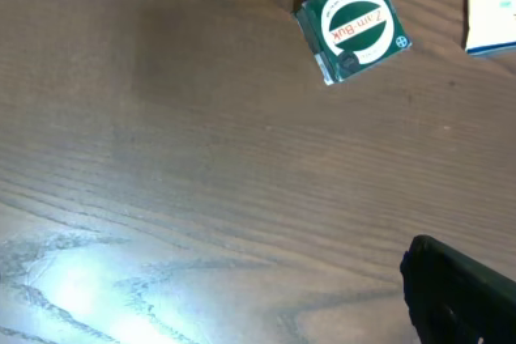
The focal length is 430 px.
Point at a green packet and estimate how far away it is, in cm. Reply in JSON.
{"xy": [352, 26], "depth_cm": 30.5}
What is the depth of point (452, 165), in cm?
33.3
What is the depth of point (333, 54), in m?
0.303
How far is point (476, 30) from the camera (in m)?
0.336
